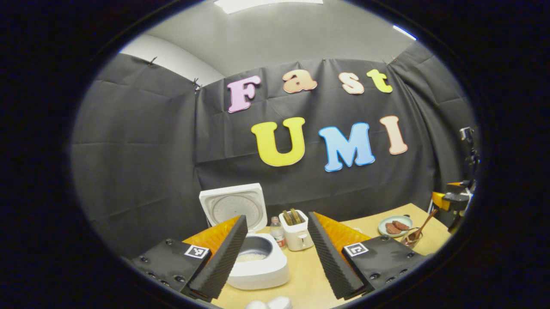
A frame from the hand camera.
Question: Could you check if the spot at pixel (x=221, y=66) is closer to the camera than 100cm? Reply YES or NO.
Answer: NO

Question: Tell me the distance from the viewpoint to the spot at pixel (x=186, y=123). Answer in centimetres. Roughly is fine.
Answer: 98cm

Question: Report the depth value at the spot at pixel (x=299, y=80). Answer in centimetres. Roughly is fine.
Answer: 91cm

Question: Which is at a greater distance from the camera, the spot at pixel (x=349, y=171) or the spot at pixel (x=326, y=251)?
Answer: the spot at pixel (x=349, y=171)

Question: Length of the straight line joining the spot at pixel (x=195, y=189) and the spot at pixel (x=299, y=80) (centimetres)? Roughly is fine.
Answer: 128cm

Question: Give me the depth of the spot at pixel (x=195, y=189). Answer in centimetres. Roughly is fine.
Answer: 94cm

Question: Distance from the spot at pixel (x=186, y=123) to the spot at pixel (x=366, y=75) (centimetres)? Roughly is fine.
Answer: 162cm

